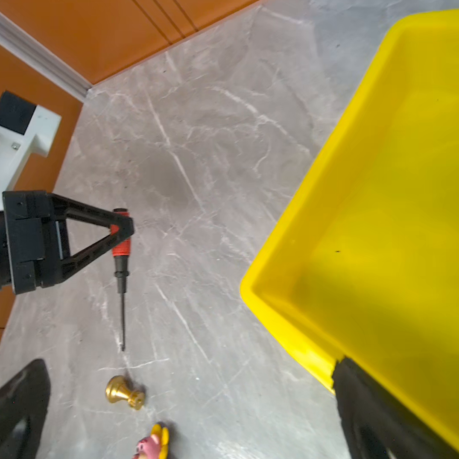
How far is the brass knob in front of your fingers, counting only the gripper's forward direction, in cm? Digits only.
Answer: 16
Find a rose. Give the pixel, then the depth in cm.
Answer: not in the image
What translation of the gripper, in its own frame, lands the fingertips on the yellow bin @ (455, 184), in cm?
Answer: right 21, up 0 and forward 14
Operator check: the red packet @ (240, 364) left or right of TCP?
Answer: not visible
